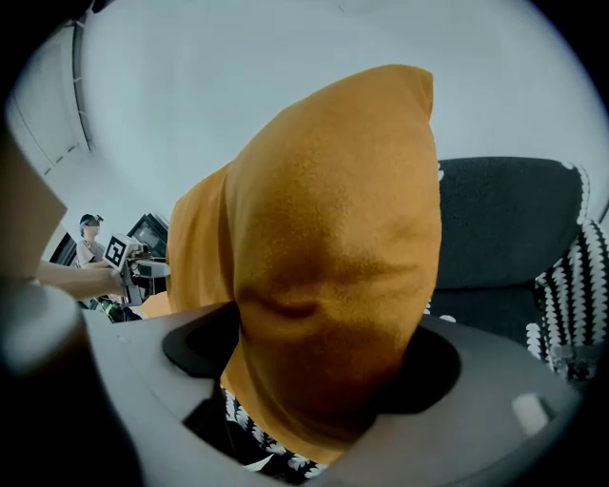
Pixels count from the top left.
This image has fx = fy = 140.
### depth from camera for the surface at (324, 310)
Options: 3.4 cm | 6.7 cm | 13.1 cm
6.7 cm

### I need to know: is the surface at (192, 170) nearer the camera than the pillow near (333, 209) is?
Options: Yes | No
No

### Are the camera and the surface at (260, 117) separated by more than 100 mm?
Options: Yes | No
Yes

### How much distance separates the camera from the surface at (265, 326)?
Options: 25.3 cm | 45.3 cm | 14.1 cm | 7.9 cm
7.9 cm

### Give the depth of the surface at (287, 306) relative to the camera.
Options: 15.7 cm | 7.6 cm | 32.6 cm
7.6 cm

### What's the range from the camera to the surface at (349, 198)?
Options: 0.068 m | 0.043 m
0.068 m

